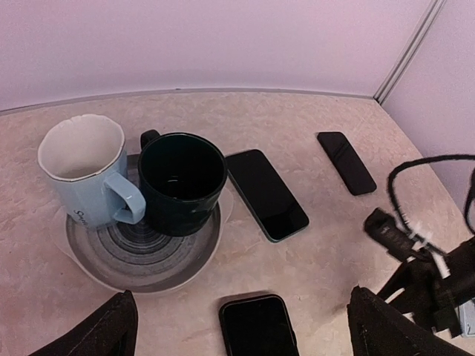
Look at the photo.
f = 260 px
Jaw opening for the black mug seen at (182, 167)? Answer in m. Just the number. 0.08
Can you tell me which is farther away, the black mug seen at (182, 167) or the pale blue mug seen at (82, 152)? black mug
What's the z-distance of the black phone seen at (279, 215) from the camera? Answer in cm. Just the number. 35
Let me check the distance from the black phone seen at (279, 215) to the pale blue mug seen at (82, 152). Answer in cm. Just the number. 26
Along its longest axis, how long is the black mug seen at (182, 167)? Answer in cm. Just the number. 11
